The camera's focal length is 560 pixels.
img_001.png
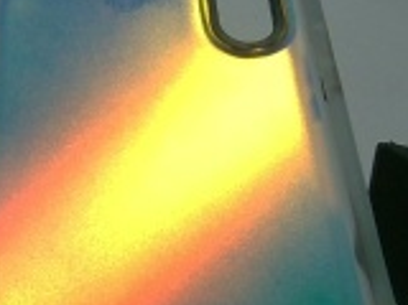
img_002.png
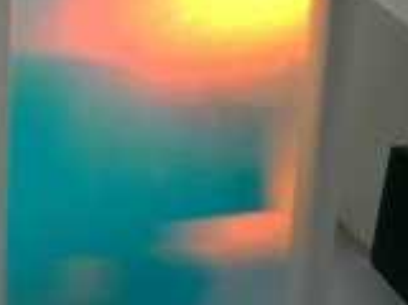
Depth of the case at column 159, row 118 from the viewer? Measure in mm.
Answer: 108
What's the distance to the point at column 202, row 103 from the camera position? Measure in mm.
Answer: 110
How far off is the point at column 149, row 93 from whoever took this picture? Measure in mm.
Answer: 108
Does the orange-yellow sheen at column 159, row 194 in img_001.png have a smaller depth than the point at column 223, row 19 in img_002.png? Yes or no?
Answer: Yes
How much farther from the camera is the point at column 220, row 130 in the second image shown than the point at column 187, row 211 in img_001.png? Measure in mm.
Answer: 23
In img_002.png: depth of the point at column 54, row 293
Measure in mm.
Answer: 100
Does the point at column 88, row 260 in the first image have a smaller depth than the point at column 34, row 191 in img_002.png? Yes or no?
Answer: Yes
